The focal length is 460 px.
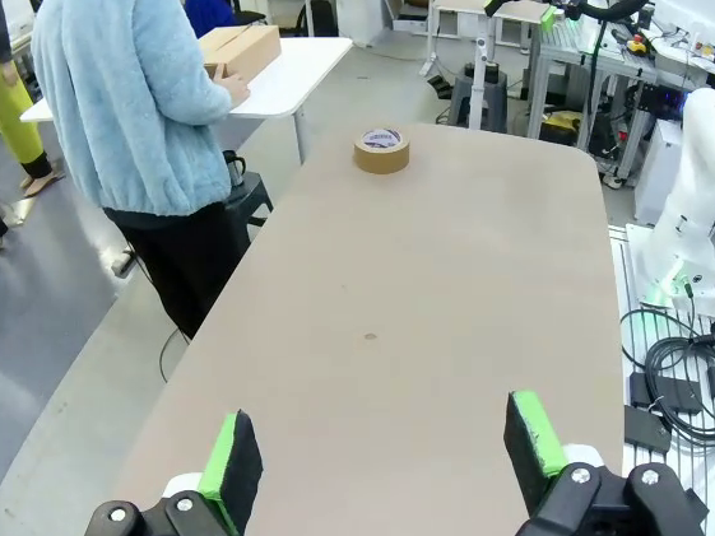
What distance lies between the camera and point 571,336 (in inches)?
23.56

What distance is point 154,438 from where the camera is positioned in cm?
51.9

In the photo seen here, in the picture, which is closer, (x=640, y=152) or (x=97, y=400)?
(x=97, y=400)

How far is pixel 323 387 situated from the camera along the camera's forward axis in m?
0.56

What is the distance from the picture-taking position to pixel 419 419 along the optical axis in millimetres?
529

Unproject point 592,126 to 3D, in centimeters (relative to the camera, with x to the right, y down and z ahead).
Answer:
(122.7, -74.4, 212.7)

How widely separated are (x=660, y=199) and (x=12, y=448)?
10.094ft

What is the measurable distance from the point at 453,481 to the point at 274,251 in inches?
17.63

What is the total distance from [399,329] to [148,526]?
54.5cm

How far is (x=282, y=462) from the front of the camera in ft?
1.64

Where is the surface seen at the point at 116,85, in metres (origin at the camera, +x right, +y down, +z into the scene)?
(-0.398, -0.306, 0.654)

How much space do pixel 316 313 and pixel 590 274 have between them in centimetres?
43.7

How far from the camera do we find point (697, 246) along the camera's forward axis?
73.7cm

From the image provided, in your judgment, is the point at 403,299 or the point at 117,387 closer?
the point at 403,299

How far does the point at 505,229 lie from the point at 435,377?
1.034 feet

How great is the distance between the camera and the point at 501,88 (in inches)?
91.51

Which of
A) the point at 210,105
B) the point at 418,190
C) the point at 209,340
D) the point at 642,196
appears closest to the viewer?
the point at 209,340

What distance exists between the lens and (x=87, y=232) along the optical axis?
7.235 feet

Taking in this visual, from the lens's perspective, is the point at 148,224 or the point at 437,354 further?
the point at 148,224

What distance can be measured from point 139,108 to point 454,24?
418.3 centimetres

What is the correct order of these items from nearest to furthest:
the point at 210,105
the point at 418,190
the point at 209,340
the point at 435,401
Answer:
the point at 435,401 → the point at 209,340 → the point at 210,105 → the point at 418,190

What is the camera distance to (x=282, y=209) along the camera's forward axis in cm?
81.3

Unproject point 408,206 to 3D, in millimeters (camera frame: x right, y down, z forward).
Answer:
(90, -108, 804)
